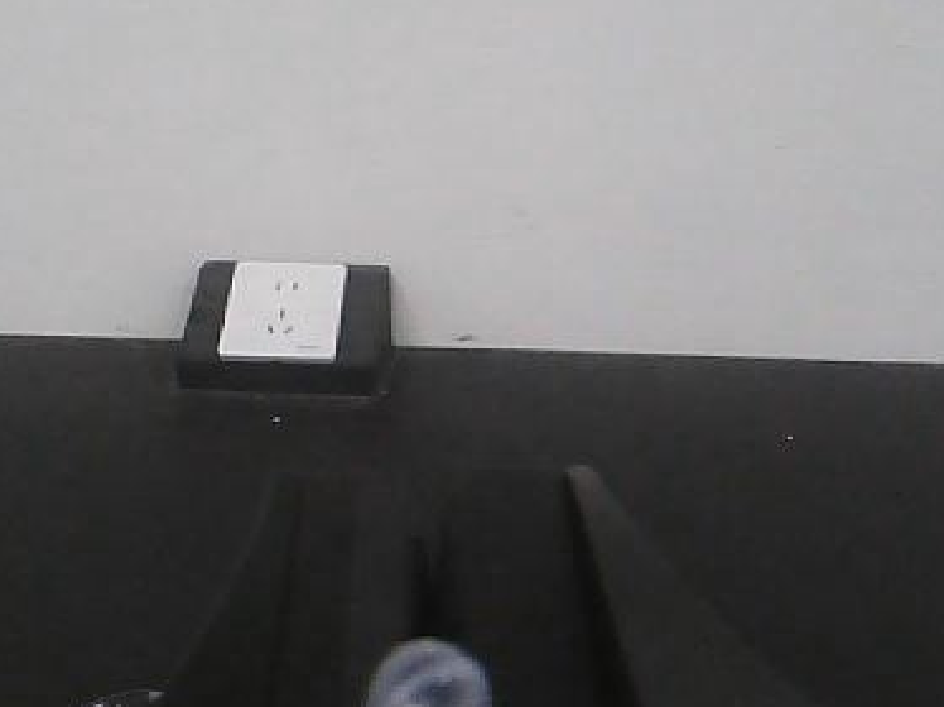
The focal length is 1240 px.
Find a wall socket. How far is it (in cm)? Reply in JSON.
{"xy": [283, 309], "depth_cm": 89.7}
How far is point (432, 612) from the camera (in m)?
0.098
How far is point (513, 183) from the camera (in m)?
0.897
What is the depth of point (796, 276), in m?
0.902
